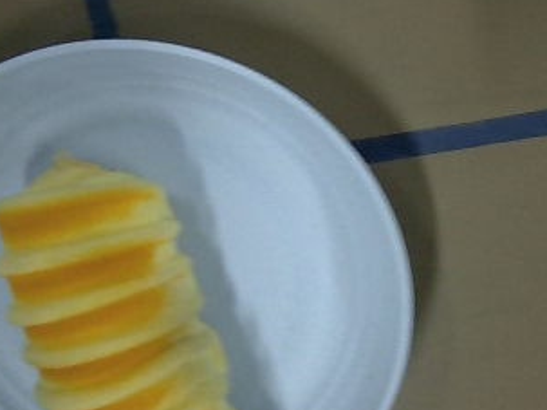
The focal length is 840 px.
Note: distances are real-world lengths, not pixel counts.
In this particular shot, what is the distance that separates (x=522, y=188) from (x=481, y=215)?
0.02 meters

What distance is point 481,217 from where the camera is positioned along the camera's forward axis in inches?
12.32

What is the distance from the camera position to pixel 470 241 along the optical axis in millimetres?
316

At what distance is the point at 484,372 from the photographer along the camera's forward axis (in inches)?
13.14

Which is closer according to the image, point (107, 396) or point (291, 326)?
point (107, 396)

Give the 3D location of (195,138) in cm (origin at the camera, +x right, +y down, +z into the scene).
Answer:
(-2.9, -2.5, 31.5)

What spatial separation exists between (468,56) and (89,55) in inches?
5.17

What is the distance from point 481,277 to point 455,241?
0.059 ft

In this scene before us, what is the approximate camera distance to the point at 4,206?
0.29 metres

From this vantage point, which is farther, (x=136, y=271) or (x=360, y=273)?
(x=360, y=273)

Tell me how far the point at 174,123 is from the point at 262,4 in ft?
0.18

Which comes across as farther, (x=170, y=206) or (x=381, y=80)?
(x=170, y=206)

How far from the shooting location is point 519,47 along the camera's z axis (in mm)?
290

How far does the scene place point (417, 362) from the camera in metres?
0.34

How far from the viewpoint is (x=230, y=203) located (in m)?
0.32

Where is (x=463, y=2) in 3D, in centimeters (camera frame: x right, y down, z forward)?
(6.7, -7.1, 28.7)

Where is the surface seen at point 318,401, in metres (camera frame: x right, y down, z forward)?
(0.018, 0.078, 0.338)

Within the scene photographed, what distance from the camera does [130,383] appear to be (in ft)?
0.97

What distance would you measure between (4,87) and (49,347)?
0.09 meters

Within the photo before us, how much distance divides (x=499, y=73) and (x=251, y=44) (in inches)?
3.54

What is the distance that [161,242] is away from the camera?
0.988ft
